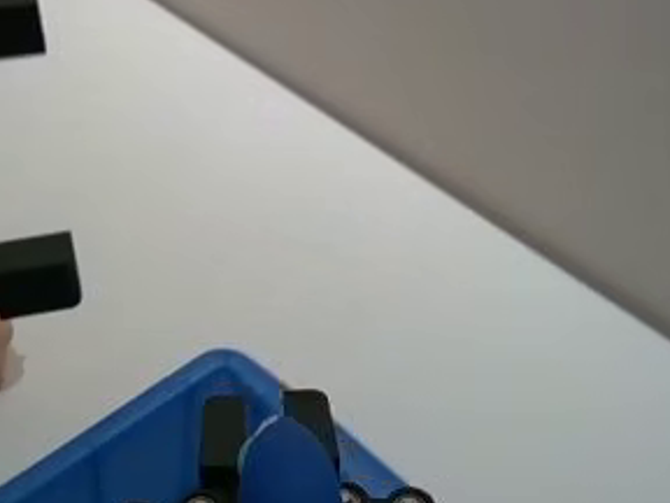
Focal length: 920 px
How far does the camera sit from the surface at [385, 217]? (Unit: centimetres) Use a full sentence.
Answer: The distance from the camera to the surface at [385, 217] is 56.0 centimetres.
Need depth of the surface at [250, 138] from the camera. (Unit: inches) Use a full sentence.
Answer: The surface at [250, 138] lies at roughly 23.7 inches from the camera.
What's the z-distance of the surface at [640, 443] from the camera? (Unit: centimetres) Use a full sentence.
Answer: In camera coordinates, the surface at [640, 443] has a depth of 46.0 centimetres.
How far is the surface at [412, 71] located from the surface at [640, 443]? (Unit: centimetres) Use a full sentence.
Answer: The surface at [640, 443] lies at a distance from the surface at [412, 71] of about 25.4 centimetres.
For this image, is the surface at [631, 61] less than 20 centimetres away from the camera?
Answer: No.
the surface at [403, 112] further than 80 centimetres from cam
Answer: No.
